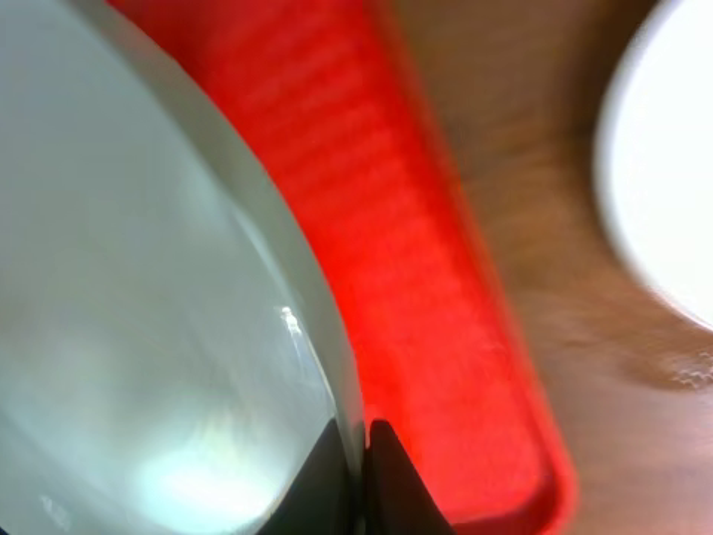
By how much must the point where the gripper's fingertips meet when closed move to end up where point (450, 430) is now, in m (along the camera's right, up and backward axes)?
(0.059, -0.067, -0.206)

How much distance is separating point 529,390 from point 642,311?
0.246 feet

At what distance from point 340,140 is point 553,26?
12.1 cm

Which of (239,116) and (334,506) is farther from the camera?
(239,116)

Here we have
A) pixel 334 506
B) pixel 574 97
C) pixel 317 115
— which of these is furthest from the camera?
pixel 317 115

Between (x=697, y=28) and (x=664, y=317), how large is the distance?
138mm

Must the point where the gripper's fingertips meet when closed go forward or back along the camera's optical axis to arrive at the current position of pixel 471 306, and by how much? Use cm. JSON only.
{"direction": "forward", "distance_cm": 18.2}

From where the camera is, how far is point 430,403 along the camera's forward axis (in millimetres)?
300

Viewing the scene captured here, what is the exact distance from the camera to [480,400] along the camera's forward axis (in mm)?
291

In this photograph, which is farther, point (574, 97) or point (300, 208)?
point (300, 208)

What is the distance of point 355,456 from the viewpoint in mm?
79

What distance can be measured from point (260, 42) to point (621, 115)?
0.638ft

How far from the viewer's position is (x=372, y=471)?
0.072 m

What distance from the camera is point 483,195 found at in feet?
0.854

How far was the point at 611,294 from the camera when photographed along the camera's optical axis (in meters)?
0.255

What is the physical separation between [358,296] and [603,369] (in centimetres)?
14.5

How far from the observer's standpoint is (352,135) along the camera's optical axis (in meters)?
0.272

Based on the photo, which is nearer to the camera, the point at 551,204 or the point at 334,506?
the point at 334,506

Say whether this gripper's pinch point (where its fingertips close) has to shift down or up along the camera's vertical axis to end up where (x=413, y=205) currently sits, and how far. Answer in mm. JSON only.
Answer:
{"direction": "up", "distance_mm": 69}

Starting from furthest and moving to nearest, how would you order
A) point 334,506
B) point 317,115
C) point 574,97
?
1. point 317,115
2. point 574,97
3. point 334,506

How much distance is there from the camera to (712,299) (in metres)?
0.236

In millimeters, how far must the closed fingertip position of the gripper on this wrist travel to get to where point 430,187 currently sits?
193

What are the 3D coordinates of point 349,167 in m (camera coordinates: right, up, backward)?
(-0.004, 0.057, -0.276)

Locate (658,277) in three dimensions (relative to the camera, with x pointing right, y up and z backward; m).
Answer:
(0.152, -0.005, -0.240)

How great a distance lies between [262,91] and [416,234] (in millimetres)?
122

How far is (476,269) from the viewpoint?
0.890ft

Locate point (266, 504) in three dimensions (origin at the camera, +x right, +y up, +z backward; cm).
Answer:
(-2.5, -6.5, -13.3)
